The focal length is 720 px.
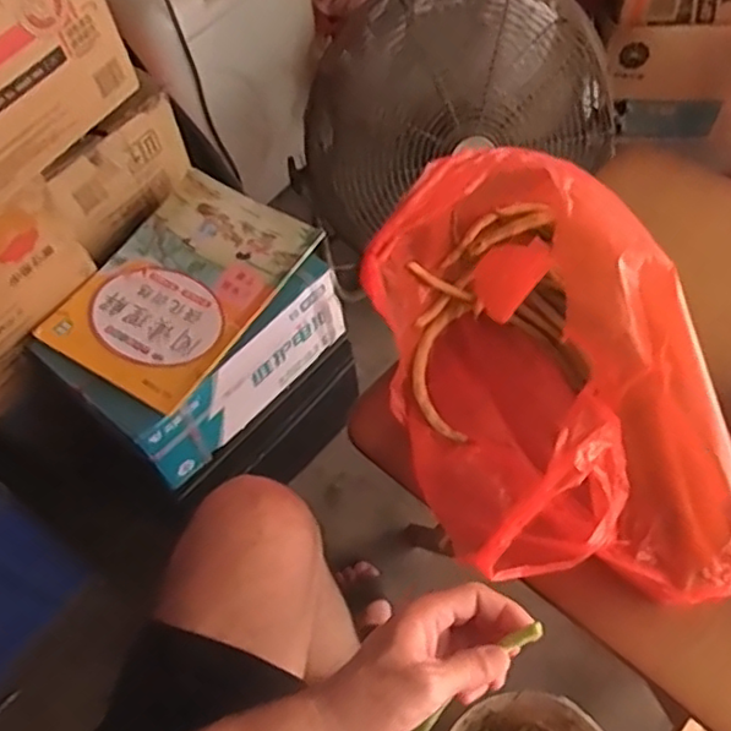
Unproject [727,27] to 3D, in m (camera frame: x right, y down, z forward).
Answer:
(0.651, -0.604, 1.310)

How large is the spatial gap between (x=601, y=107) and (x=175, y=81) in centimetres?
62.4

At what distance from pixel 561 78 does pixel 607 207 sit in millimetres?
642

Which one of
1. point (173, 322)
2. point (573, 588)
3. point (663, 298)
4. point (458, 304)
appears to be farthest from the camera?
point (173, 322)

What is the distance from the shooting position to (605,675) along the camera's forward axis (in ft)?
3.021

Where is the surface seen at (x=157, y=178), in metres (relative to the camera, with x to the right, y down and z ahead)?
(-0.275, -0.246, 1.000)

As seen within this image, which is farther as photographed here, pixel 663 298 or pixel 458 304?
pixel 458 304

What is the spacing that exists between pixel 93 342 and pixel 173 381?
114mm

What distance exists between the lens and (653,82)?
4.584ft

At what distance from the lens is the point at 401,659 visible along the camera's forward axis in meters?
0.411

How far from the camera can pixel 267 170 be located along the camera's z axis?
4.340ft

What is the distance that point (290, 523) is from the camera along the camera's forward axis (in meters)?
0.554

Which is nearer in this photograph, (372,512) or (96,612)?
(96,612)

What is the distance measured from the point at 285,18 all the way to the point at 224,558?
988 mm

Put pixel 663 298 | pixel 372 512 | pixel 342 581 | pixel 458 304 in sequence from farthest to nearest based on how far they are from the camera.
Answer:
1. pixel 372 512
2. pixel 342 581
3. pixel 458 304
4. pixel 663 298

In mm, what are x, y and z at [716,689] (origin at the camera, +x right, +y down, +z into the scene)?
(257, 237, 496)

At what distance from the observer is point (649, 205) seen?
30.43 inches

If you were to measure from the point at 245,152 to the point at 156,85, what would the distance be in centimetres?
31.0

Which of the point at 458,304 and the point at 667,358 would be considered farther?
the point at 458,304

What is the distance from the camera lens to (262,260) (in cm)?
91.8

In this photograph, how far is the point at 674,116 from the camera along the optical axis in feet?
4.709

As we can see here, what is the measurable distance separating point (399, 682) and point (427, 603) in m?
0.053

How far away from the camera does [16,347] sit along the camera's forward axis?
0.882 m
